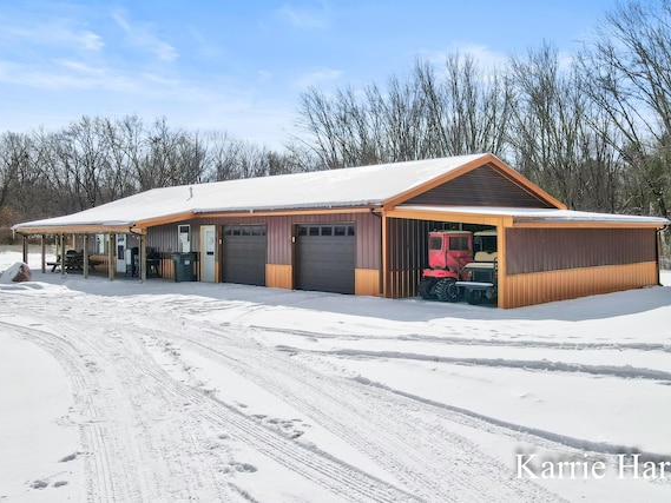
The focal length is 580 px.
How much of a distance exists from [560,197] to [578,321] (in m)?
25.1

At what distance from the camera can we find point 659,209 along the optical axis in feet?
94.3

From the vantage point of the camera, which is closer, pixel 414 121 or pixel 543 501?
pixel 543 501

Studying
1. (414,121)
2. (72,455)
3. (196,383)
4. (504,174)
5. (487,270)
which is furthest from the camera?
(414,121)

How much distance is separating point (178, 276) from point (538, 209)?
12500 mm

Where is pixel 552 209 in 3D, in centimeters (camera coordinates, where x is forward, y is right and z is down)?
(1994, 746, -146)

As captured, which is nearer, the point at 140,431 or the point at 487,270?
the point at 140,431

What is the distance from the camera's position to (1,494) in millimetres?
3927

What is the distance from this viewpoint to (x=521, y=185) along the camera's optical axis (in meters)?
19.2

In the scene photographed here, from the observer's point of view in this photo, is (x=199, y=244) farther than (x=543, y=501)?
Yes

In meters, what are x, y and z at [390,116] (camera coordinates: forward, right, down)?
(42.65, 4.09, -9.99)

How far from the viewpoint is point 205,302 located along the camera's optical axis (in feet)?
48.0

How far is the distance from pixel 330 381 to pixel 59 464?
3.23 meters

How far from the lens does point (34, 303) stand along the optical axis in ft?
48.6

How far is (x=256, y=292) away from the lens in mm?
16438

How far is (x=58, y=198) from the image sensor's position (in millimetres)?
55904

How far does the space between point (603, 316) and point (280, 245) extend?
9.38 metres

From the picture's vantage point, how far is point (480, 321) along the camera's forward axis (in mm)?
11192

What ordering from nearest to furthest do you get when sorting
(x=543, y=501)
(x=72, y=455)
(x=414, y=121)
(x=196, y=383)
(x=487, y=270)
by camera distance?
(x=543, y=501), (x=72, y=455), (x=196, y=383), (x=487, y=270), (x=414, y=121)

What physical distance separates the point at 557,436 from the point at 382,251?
32.9 ft

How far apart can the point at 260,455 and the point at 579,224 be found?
12449 mm

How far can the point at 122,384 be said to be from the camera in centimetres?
683

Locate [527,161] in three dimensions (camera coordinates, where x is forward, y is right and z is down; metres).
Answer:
(35.30, 11.70, -5.46)
